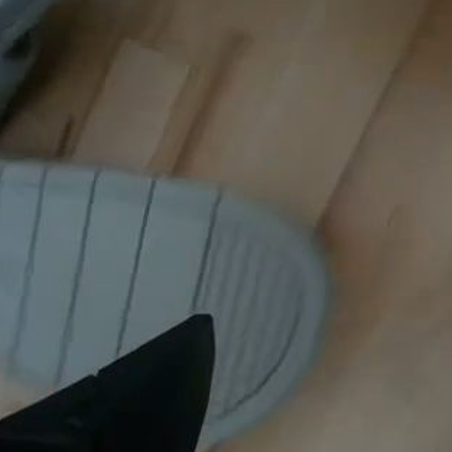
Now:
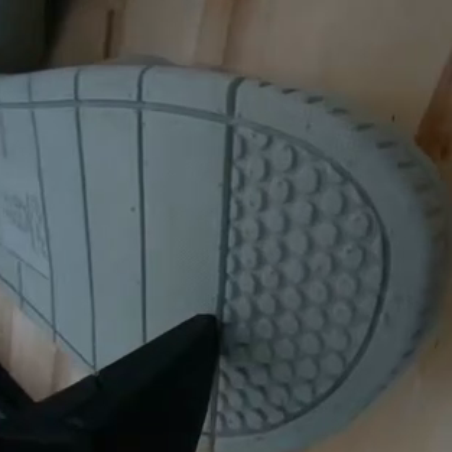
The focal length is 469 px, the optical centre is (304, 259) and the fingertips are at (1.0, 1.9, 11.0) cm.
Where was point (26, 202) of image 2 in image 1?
[10, 263]
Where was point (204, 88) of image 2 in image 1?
[198, 197]
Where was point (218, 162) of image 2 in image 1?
[200, 245]
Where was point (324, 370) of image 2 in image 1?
[255, 374]
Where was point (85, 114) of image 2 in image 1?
[100, 206]
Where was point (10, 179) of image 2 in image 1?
out of view
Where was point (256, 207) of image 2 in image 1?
[221, 275]
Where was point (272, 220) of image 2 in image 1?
[230, 284]
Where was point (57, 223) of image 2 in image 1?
[45, 280]
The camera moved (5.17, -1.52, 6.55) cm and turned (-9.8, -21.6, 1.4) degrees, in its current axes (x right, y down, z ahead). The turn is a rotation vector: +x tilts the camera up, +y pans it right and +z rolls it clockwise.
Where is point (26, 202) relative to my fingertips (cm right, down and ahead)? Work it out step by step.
Same point in image 1: (10, 263)
Lens distortion: small
Corrected for the turn = (10, 263) rotated by (9.8, 21.6, -1.4) degrees = (215, 191)
Disparity in x = 215 - 26 = 189 px
Pixels from centre = 215 - 304 = -89 px
Depth = (focal length × move right - pixels from centre × move ahead) / disparity = (469 × 5.17 - (-89) × 6.55) / 189 = (2424.73 - (-582.95)) / 189 = 3007.68 / 189 = 15.9 cm
Right of the camera = (x - centre x) × depth / focal length = (26 - 304) × 15.9 / 469 = -9.4 cm
Down from the camera = (y - centre y) × depth / focal length = (202 - 259) × 15.9 / 469 = -1.9 cm
Offset = (right, down, depth) - fingertips = (-9.4, -1.9, 15.9) - (1.0, 1.9, 11.0) = (-10.4, -3.8, 4.9) cm
Between the fingers? no
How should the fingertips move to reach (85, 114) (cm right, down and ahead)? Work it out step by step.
Same point in image 1: (100, 206)
Lens distortion: small
Corrected for the turn = (100, 206) rotated by (9.8, 21.6, -1.4) degrees = (283, 132)
Disparity in x = 283 - 85 = 198 px
Pixels from centre = 283 - 304 = -21 px
Depth = (focal length × move right - pixels from centre × move ahead) / disparity = (469 × 5.17 - (-21) × 6.55) / 198 = (2424.73 - (-137.55)) / 198 = 2562.28 / 198 = 12.9 cm
Right of the camera = (x - centre x) × depth / focal length = (85 - 304) × 12.9 / 469 = -6.0 cm
Down from the camera = (y - centre y) × depth / focal length = (114 - 259) × 12.9 / 469 = -4.0 cm
Offset = (right, down, depth) - fingertips = (-6.0, -4.0, 12.9) - (1.0, 1.9, 11.0) = (-7.0, -5.9, 1.9) cm
Between the fingers? no
